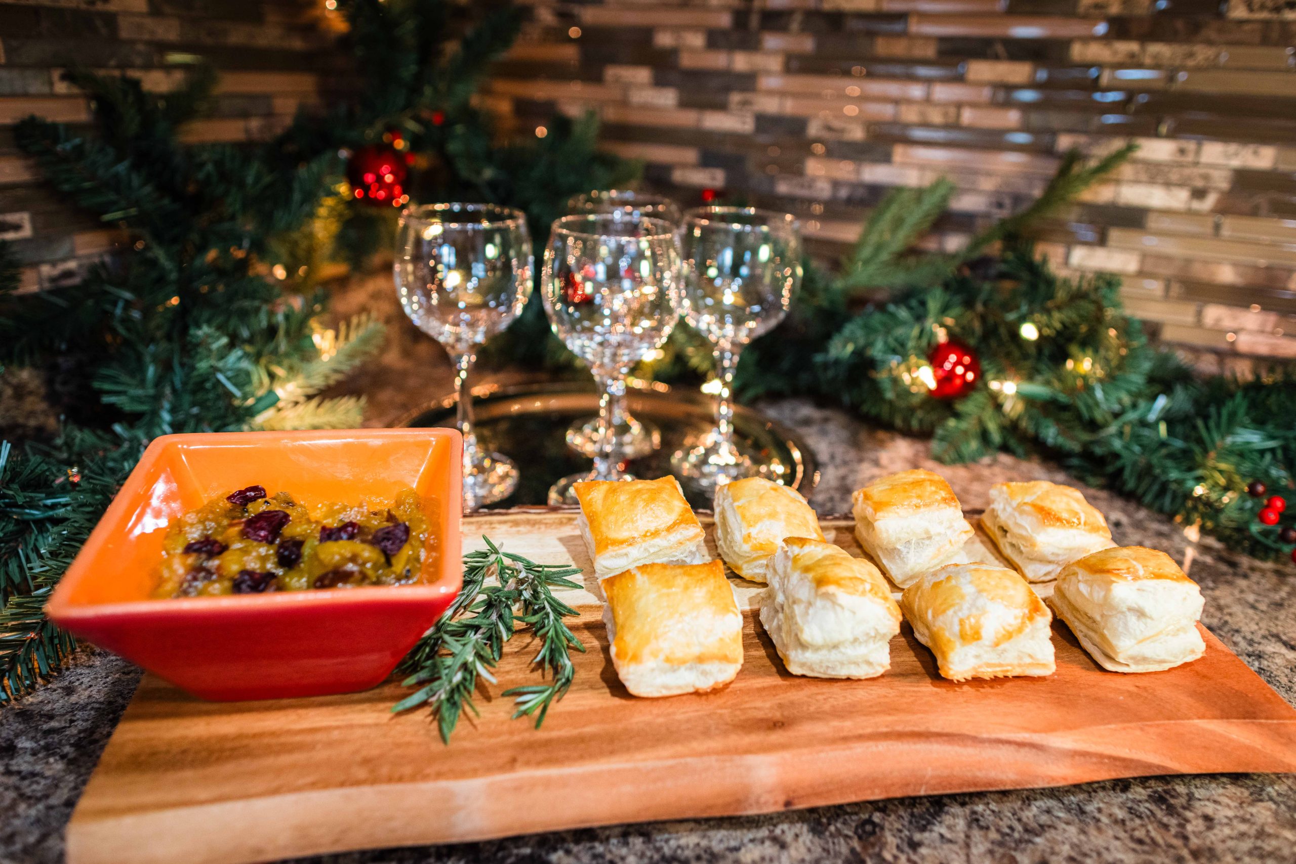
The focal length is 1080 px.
Verify: width of the rosemary sprig @ x=487, y=638 > 0.09 meters?
[A] No
[B] Yes
Answer: A
How wide is the mini puff pastry @ x=1130, y=609 where the fingers would close on it? A rough figure will do.
Answer: 0.05 meters.
What's the physical length of the reflective metal tray @ x=564, y=402?
[A] 0.18 meters
[B] 0.26 meters
Answer: B
Can u tell how long the fruit chutney @ x=293, y=546 is
[A] 0.10 meters
[B] 0.20 meters
Answer: A
